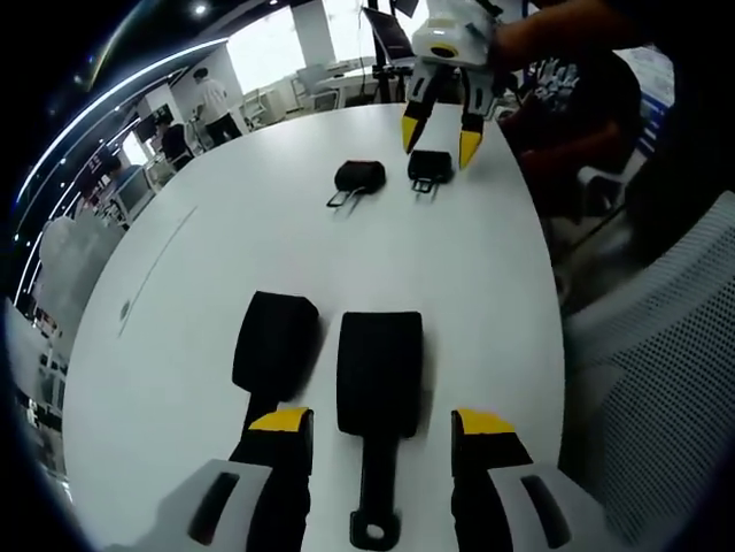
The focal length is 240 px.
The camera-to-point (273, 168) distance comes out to 344 millimeters.
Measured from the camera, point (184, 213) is 341 millimeters away.
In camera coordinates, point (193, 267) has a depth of 244 millimeters.
